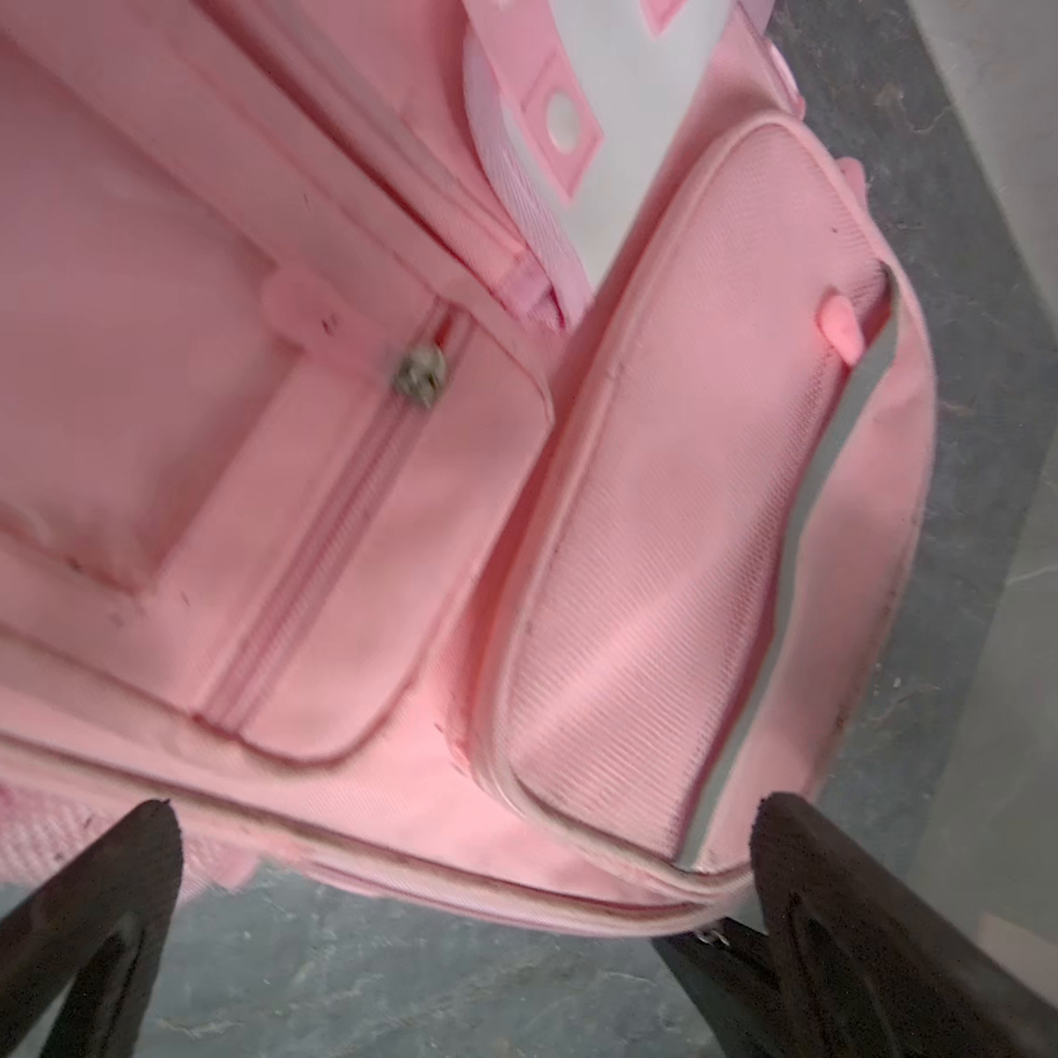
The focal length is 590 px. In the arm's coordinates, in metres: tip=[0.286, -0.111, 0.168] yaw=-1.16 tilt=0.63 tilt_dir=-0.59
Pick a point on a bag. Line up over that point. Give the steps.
Bag: pixel (279, 416)
Where the gripper would land: (360, 724)
Error right in the picture: about -0.013 m
Error up in the picture: about 0.062 m
Picture right, in the arm's axes = (cos(yaw), sin(yaw)) = (cos(-1.16), sin(-1.16)) = (0.399, -0.917)
Picture up, in the arm's axes = (-sin(yaw), cos(yaw)) = (0.917, 0.399)
Move = error right * picture right + error up * picture up = -0.013 * (0.399, -0.917) + 0.062 * (0.917, 0.399) = (0.052, 0.037) m
Goal = tip + move = (0.286, -0.111) + (0.052, 0.037) = (0.338, -0.074) m
Length of the move = sqrt(0.052^2 + 0.037^2) = 0.064 m
Lined up before the move (within 0.02 m)? 0.064 >= 0.02, so no
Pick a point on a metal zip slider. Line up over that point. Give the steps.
Metal zip slider: pixel (420, 380)
Where the gripper would land: (360, 724)
Error right in the picture: about 0.019 m
Error up in the picture: about 0.070 m
Picture right, in the arm's axes = (cos(yaw), sin(yaw)) = (cos(-1.16), sin(-1.16)) = (0.399, -0.917)
Picture up, in the arm's axes = (-sin(yaw), cos(yaw)) = (0.917, 0.399)
Move = error right * picture right + error up * picture up = 0.019 * (0.399, -0.917) + 0.070 * (0.917, 0.399) = (0.072, 0.011) m
Goal = tip + move = (0.286, -0.111) + (0.072, 0.011) = (0.358, -0.100) m
Length of the move = sqrt(0.072^2 + 0.011^2) = 0.073 m
Lined up before the move (within 0.02 m)? 0.073 >= 0.02, so no
